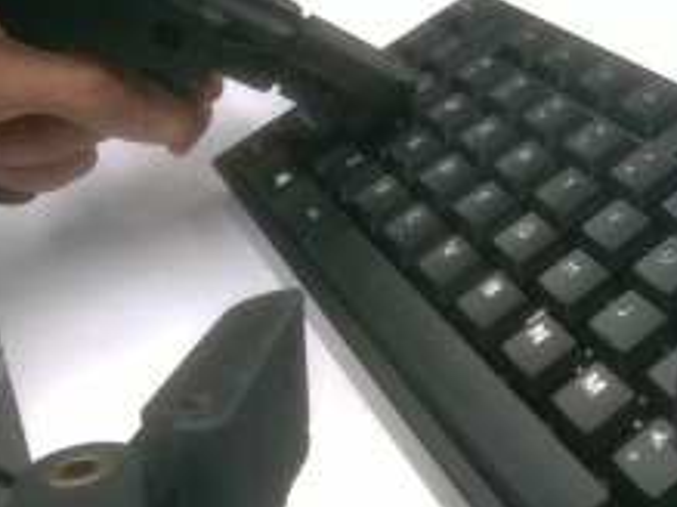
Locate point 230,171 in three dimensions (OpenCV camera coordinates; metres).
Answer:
(-0.038, -0.029, 0.252)

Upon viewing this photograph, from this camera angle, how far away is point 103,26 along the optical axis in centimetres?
19.3

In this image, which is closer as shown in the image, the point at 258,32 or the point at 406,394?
the point at 406,394

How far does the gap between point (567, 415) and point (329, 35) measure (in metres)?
0.139

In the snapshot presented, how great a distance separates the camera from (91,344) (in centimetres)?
23.8

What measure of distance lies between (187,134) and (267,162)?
0.028 m

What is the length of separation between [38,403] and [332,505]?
0.371 feet

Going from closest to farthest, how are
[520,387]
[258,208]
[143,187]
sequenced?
[520,387]
[258,208]
[143,187]

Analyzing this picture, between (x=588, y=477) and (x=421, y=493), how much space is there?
1.81 inches

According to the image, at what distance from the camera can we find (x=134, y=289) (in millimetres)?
250

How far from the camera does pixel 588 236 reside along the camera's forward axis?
168mm

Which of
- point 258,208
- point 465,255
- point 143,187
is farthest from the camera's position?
point 143,187

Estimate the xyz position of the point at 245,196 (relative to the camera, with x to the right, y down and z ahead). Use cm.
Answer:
(-3.1, -1.9, 24.1)

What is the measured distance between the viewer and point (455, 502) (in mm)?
155

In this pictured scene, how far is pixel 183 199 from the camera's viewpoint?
27.5 cm

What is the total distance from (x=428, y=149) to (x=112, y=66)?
3.77 inches

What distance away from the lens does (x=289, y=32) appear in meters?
0.212

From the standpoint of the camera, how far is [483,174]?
0.668ft

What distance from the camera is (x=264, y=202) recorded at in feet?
0.768

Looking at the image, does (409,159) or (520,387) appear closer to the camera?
(520,387)

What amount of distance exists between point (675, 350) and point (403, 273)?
77 millimetres

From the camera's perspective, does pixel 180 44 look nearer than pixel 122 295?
Yes

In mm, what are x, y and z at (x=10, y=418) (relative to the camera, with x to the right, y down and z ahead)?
(-517, 267, 1138)
